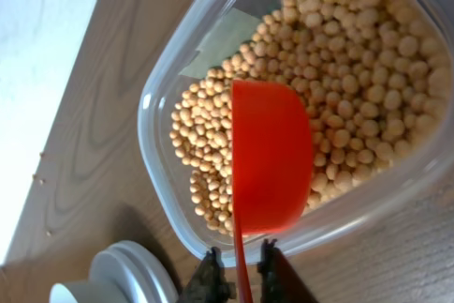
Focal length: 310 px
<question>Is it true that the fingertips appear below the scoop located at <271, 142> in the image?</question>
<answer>yes</answer>
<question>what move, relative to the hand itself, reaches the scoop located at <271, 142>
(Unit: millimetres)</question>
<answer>14 mm right / 33 mm up / 33 mm forward</answer>
